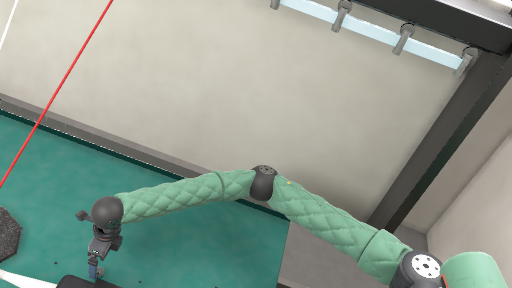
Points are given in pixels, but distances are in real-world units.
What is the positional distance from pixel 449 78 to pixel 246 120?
2.311 ft

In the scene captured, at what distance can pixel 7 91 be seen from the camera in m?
1.878

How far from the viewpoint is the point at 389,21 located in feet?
4.542

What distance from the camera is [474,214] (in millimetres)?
2551

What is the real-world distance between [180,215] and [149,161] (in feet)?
0.836

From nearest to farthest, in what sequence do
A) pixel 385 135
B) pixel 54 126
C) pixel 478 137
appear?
1. pixel 385 135
2. pixel 54 126
3. pixel 478 137

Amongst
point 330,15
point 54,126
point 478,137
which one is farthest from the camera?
point 478,137

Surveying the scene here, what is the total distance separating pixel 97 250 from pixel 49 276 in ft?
0.706

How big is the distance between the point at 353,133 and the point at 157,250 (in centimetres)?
78.3

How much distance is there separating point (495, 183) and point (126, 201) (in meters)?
2.038

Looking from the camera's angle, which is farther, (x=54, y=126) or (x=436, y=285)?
(x=54, y=126)

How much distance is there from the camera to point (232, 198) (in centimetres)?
142.5

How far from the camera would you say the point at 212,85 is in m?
1.652

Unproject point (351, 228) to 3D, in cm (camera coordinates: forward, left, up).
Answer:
(132.8, -27.5, -24.3)

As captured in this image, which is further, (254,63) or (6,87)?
(6,87)

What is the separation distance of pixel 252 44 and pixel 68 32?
67.3 cm

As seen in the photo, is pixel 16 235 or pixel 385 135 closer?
pixel 16 235

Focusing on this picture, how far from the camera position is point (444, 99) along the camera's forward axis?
1495 millimetres

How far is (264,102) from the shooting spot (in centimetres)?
164.8

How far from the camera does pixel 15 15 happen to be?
1.653m

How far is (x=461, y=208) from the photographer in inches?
106.95

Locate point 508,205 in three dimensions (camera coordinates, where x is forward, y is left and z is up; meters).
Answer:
(2.271, -1.243, -0.303)

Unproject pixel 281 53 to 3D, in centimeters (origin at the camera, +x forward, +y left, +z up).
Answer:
(152.1, -8.4, 29.8)
